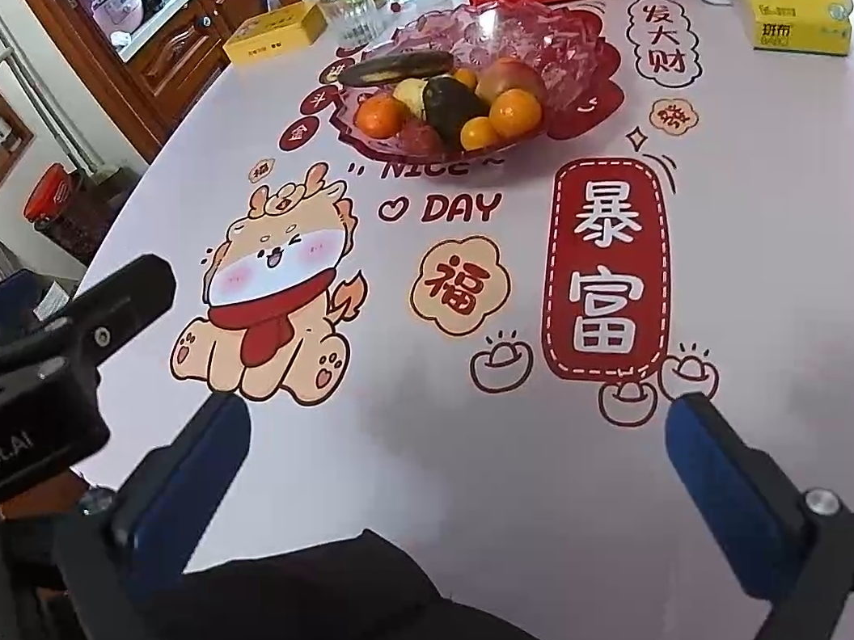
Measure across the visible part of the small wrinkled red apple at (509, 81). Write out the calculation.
Physical span ≈ 6.0 cm
Endpoints: (478, 82), (542, 81)
Apparent span = √((542 - 478)² + (82 - 81)²) = 64 px
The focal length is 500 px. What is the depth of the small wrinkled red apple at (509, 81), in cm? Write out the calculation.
Distance from the camera = focal length · physical span / apparent span = 500 · 6.0 / 64 = 46.9 cm
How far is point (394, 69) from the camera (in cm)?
46.5
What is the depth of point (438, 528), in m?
0.286
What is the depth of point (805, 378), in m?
0.271
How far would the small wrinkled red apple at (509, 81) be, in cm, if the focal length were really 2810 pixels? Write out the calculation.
Distance from the camera = focal length · physical span / apparent span = 2810 · 6.0 / 64 = 263.4 cm
